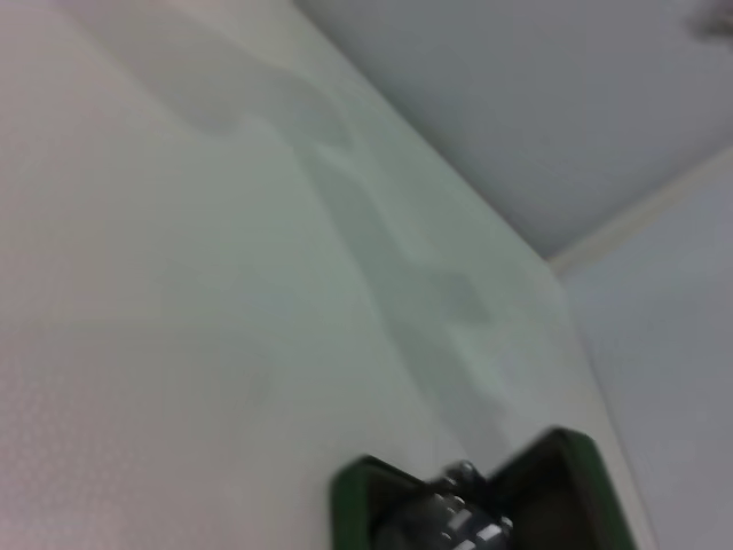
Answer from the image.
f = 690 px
The pale wall at pixel <549, 115> appears at a camera distance of 62.0 cm.
The spot at <575, 25> appears at a camera distance of 57.0 cm.
The spot at <529, 226> appears at a camera distance of 69.8 cm.
The spot at <411, 352> appears at a camera distance of 38.2 cm.
The spot at <99, 155> appears at a camera distance of 26.4 cm.
The spot at <49, 485> appears at a camera distance of 17.7 cm.
